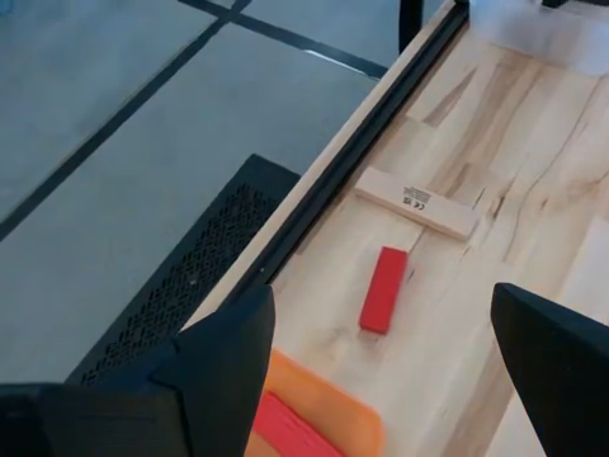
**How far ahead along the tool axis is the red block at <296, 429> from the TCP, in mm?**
Something like 148 millimetres.

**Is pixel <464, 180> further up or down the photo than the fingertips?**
Pixel <464, 180> is further up in the photo.

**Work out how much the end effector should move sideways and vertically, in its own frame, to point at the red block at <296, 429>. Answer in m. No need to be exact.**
Move the gripper 0.05 metres left and 0.20 metres down.

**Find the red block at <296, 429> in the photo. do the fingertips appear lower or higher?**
In the photo, the fingertips appear higher than the red block at <296, 429>.

